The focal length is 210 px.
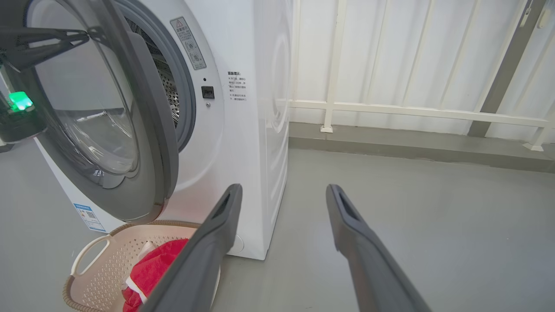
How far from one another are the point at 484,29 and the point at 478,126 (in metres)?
0.509

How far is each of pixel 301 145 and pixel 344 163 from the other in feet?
0.790

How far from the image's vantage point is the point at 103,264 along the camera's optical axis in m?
0.462

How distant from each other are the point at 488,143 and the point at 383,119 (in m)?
0.540

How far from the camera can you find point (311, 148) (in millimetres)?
1127

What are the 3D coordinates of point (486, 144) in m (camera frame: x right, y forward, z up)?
(1.099, 1.044, 0.053)

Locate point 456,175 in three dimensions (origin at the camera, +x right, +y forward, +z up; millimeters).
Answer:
(814, 913, -91)

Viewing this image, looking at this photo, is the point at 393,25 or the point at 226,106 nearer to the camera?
the point at 226,106

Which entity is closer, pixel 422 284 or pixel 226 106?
pixel 226 106

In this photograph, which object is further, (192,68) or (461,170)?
(461,170)

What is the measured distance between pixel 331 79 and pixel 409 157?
0.552 metres

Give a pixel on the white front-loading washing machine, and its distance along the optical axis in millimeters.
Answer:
(243, 152), 394 millimeters

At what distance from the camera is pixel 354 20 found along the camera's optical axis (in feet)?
3.161

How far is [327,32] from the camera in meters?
0.980

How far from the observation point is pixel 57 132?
432 mm

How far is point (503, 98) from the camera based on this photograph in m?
1.019

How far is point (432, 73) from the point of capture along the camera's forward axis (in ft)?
3.324

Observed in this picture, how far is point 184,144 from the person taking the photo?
1.425ft
